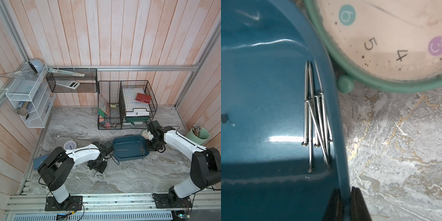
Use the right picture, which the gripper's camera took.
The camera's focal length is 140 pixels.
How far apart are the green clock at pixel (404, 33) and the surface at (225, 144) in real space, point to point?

~7.8 in

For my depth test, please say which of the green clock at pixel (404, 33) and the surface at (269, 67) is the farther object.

the surface at (269, 67)

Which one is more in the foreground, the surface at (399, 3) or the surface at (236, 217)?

the surface at (399, 3)

